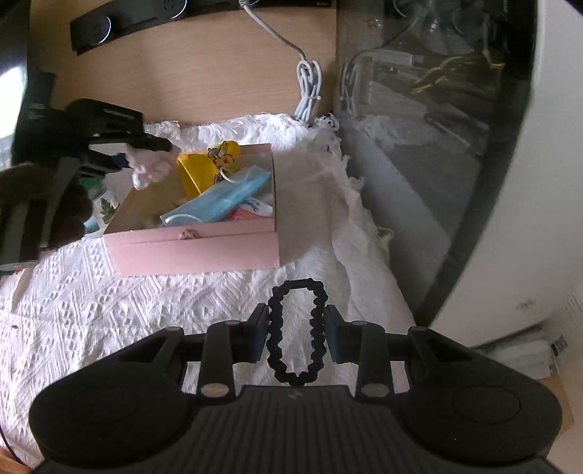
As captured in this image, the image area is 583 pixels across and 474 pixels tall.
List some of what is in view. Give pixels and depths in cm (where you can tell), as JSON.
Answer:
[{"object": "open pink box", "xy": [190, 251], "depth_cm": 26.9}, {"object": "black power strip", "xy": [109, 26]}, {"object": "coiled white cable", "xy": [310, 84]}, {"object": "glass-sided computer case", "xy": [437, 145]}, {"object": "white lace tablecloth", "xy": [109, 310]}, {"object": "black braided hair tie", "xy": [273, 328]}]

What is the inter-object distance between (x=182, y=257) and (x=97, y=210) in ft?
0.606

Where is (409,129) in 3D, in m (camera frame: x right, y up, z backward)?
(0.091, 0.092, -0.190)

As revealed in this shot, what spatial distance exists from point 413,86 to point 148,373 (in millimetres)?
234

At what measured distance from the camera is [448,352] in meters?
0.070

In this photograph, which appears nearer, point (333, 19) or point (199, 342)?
point (199, 342)

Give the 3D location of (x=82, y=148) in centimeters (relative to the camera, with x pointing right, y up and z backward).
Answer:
(-20.5, 9.2, -18.9)

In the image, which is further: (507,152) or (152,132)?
(152,132)

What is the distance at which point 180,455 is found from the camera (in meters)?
0.034

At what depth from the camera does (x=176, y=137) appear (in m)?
0.440

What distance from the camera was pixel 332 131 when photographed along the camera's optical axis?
35.7 cm

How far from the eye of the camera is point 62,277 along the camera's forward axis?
282 millimetres

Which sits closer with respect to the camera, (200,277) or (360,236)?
(360,236)

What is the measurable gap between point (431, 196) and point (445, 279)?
2.17 inches

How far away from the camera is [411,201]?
190mm

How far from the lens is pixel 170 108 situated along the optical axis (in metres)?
0.425

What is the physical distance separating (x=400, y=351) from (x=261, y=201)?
0.298 m

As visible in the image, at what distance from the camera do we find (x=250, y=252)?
10.96 inches
